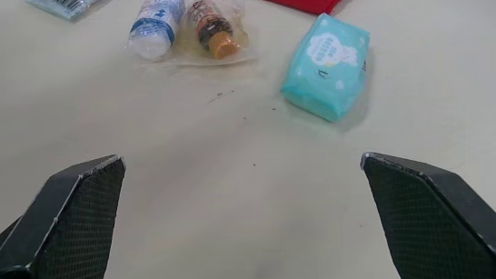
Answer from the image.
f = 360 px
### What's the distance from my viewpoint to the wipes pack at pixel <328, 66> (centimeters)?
Approximately 22cm

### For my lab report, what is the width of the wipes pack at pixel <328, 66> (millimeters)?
Approximately 49mm

